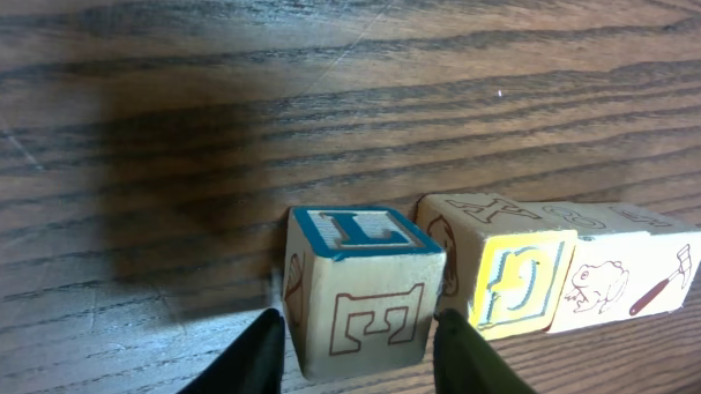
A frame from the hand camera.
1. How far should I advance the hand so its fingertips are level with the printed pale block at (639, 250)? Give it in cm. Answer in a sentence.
Along the gripper's pointing direction, the printed pale block at (639, 250) lies ahead of the fingertips by 1.7 cm.
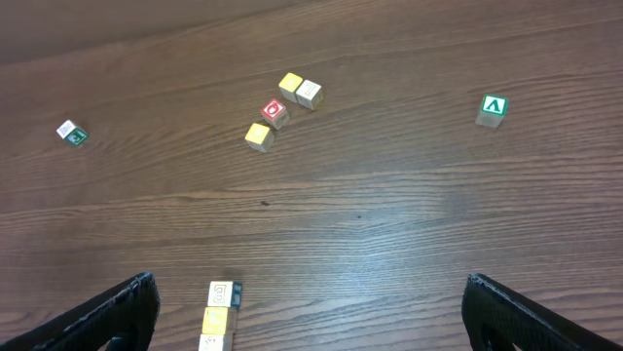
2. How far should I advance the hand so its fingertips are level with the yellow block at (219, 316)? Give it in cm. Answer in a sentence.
Along the gripper's pointing direction, the yellow block at (219, 316) lies ahead of the fingertips by 20.2 cm.
